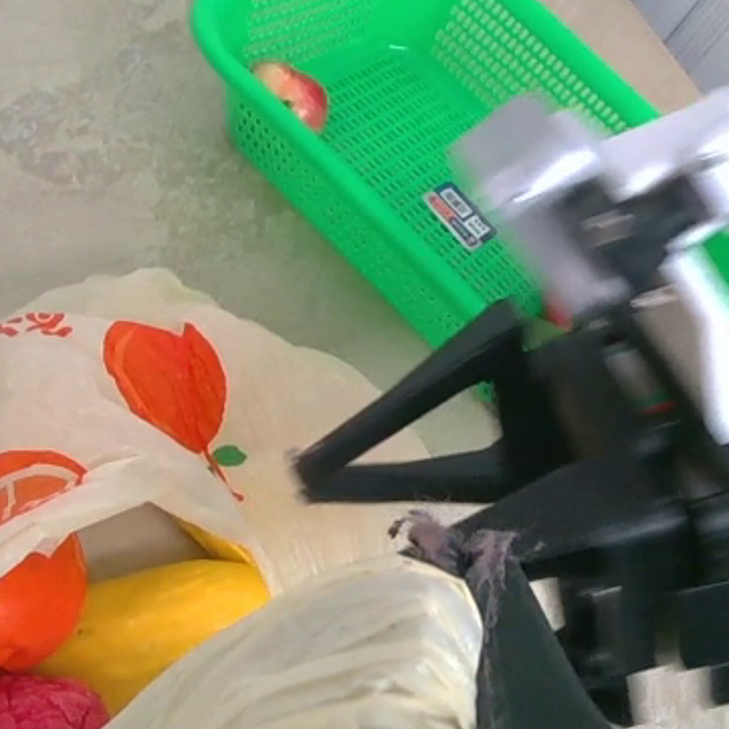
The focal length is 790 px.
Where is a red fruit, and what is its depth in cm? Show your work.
Pixel: (305, 87)
Edge pixels: (267, 61), (326, 117)
Size in pixels = sqrt((326 - 267)**2 + (117 - 61)**2) = 81 px
Real size ~ 5.1 cm
Depth = focal length * real size / size in pixels = 790 * 5.1 / 81 = 49.7 cm
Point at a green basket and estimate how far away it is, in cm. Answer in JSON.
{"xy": [417, 33], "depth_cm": 64.8}
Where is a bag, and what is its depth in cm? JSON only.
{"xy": [118, 396], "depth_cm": 25.5}
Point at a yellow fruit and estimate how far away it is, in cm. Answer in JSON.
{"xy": [144, 618], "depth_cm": 32.4}
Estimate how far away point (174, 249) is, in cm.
47.8
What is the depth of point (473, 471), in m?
0.221
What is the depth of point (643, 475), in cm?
16.3
